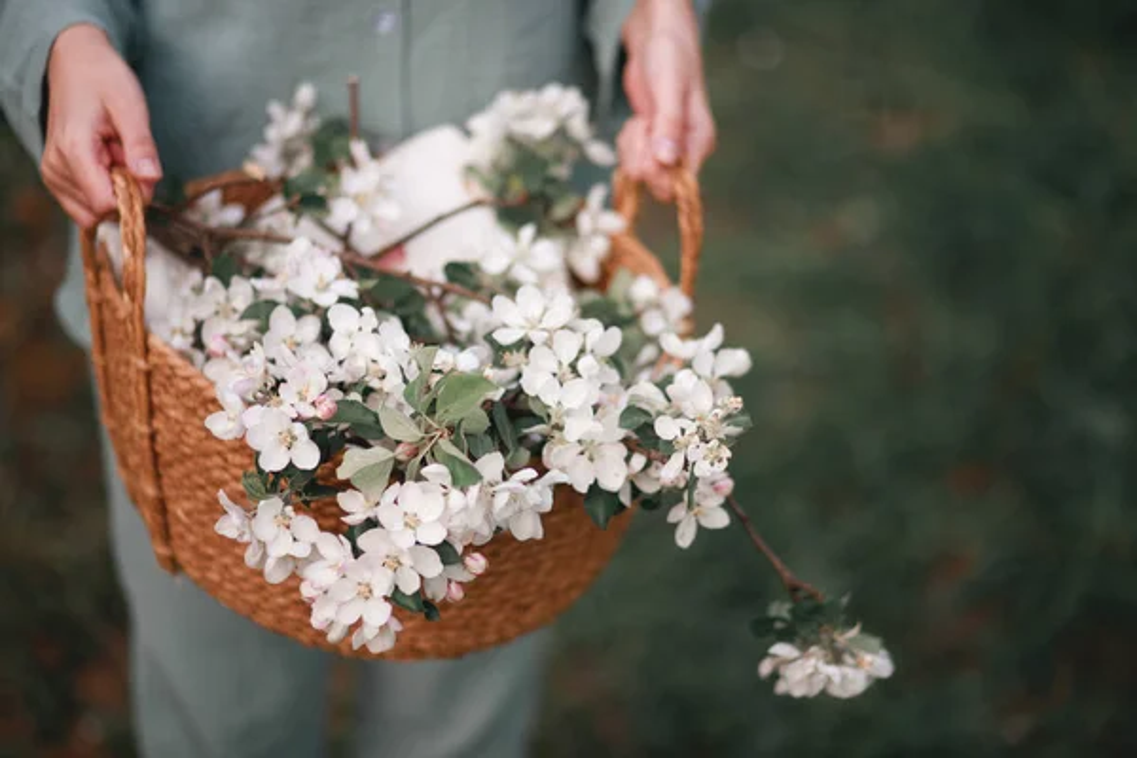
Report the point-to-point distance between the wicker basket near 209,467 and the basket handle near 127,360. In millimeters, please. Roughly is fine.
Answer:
94
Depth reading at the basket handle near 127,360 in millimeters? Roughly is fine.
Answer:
1191
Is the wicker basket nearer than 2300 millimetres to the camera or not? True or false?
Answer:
True.
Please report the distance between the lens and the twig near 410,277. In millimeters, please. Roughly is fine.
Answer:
1229
